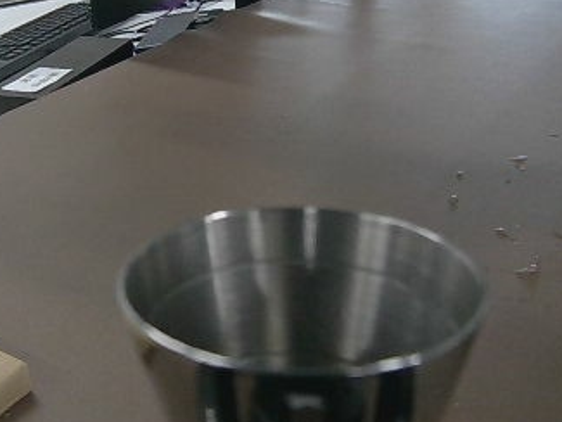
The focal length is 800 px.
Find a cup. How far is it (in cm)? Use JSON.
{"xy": [313, 419], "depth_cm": 16.8}
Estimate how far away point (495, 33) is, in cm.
89.1
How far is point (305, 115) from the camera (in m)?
0.705
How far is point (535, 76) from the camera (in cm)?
76.0
